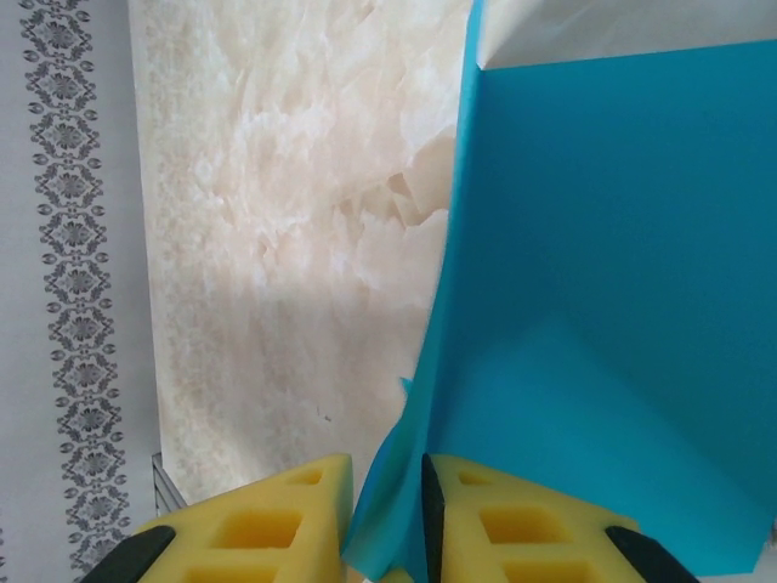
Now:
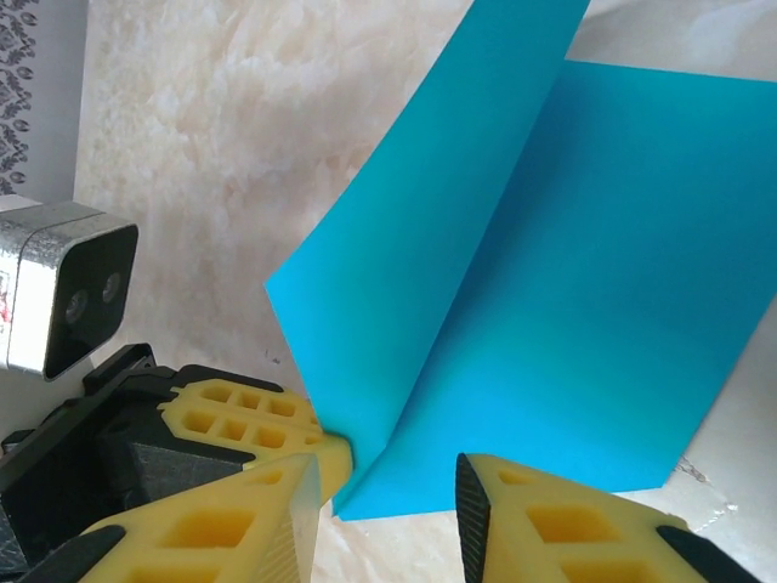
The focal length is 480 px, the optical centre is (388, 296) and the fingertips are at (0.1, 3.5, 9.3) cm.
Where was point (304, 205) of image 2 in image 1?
[328, 256]
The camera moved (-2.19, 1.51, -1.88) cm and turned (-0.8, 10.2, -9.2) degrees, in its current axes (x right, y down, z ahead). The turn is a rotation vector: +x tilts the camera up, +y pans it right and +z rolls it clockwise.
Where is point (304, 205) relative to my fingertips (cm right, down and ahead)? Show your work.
In image 1: (328, 256)
Lens distortion: small
With the camera's turn undone = (328, 256) rotated by (0.8, -10.2, 9.2) degrees = (247, 231)
Disparity in x = 247 - 304 = -57 px
Pixels from centre = 247 - 388 = -141 px
Depth = (focal length × move right - pixels from centre × move ahead) / disparity = (480 × (-2.19) - (-141) × (-1.88)) / (-57) = (-1051.2 - 265.08) / (-57) = -1316.28 / (-57) = 23.1 cm
Right of the camera = (x - centre x) × depth / focal length = (304 - 388) × 23.1 / 480 = -4.0 cm
Down from the camera = (y - centre y) × depth / focal length = (205 - 296) × 23.1 / 480 = -4.4 cm
From the fingertips = (right, down, depth) - fingertips = (-4.0, -4.4, 23.1) - (0.1, 3.5, 9.3) = (-4.1, -7.9, 13.8) cm
Would the fingertips close on that exact spot? no
